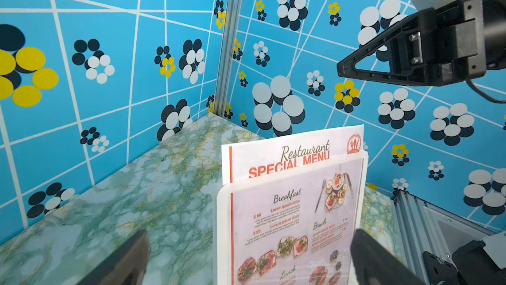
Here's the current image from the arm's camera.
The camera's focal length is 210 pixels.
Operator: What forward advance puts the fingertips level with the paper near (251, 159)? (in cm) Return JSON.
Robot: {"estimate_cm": 9.4}
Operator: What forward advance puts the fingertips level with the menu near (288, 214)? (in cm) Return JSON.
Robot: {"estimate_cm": 9.7}
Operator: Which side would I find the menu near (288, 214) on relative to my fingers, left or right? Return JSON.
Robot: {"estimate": "right"}
